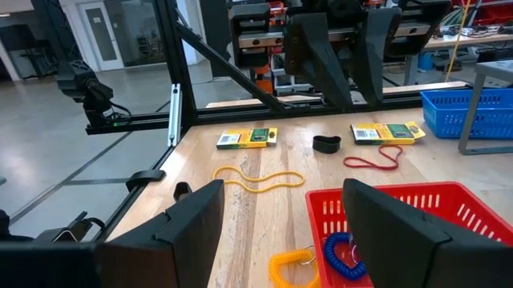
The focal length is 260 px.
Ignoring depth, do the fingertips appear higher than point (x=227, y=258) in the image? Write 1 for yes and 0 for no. 1.
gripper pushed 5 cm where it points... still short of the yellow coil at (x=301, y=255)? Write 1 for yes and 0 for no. 1
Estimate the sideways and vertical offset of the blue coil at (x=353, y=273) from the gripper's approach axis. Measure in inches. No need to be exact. Move the gripper 3 in to the right and 5 in down.
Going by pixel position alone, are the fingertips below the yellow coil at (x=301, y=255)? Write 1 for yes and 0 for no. 0.
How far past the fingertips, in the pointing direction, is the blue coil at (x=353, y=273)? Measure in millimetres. Roughly 80 mm ahead of the tips.
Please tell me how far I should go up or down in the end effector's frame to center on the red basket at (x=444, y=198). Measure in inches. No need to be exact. Move the gripper 3 in down.
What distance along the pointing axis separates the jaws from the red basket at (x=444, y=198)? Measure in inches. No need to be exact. Something like 5 in.
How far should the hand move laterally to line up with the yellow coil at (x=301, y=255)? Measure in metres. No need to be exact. Probably 0.03 m to the right.
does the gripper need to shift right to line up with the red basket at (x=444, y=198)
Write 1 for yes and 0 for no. 1
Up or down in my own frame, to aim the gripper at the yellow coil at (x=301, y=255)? It's down in the gripper's frame.
